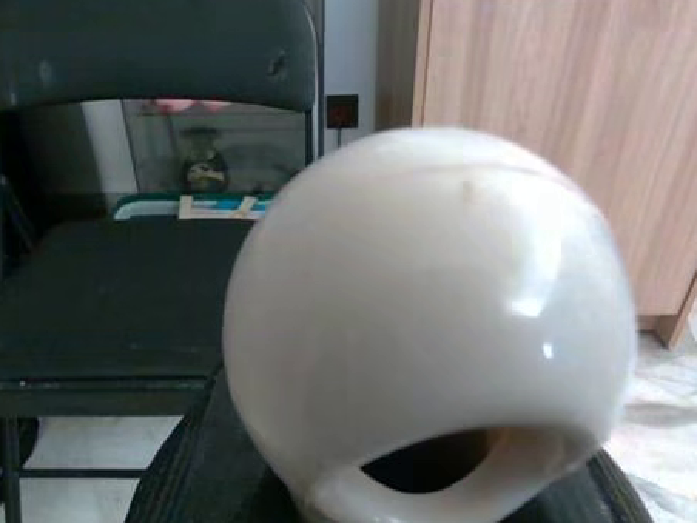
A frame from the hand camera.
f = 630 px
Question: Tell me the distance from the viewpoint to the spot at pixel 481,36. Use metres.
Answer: 0.911 m

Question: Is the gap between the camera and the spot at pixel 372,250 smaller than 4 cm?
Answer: No

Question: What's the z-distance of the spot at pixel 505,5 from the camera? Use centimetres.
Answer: 89.1 cm

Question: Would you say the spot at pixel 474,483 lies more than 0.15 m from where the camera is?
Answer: No

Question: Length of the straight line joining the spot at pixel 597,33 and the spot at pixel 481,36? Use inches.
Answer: 6.5 in

